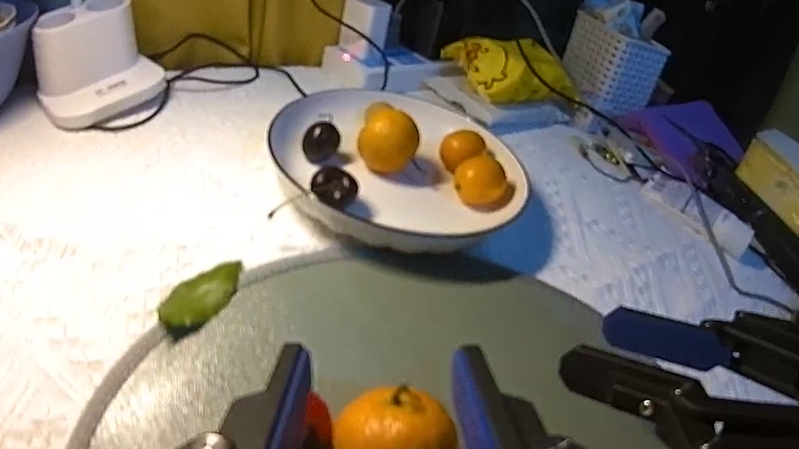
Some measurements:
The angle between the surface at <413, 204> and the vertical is 87 degrees.
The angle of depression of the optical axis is 37 degrees.
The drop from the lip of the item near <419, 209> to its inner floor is 2.3 centimeters.
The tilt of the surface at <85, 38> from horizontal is 87 degrees.
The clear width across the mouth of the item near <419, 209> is 17.2 centimeters.
